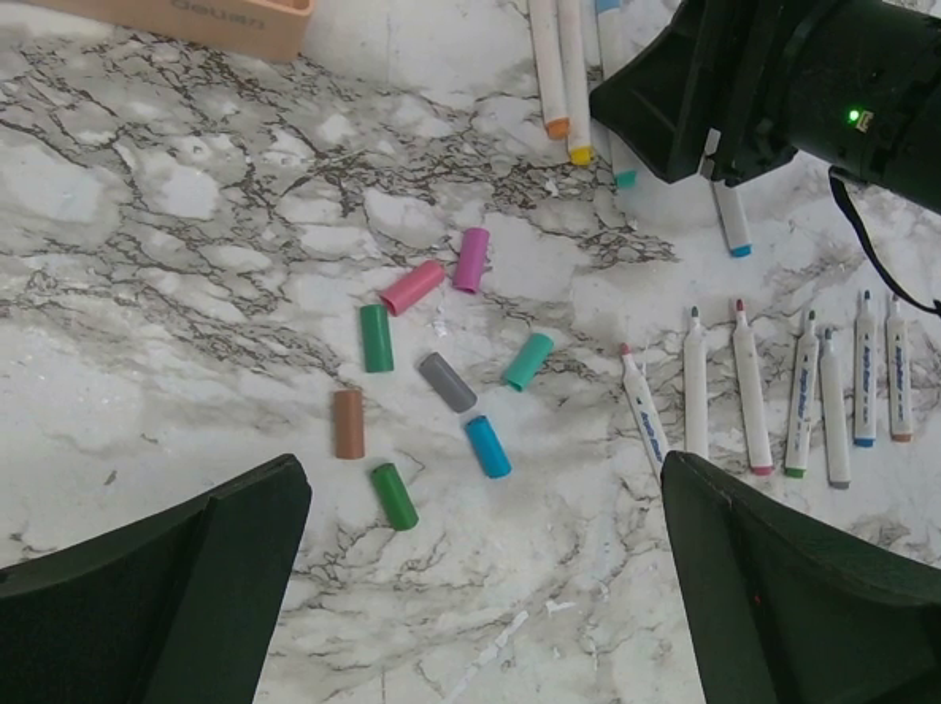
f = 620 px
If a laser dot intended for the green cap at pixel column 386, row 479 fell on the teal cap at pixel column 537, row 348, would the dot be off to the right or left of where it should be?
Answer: right
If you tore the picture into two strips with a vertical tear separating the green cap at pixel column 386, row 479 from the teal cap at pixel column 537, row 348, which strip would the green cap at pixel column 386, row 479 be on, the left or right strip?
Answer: left
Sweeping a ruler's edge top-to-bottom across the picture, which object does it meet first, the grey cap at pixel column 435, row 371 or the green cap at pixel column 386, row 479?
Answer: the grey cap
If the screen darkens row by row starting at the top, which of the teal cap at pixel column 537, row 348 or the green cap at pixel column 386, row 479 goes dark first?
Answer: the teal cap
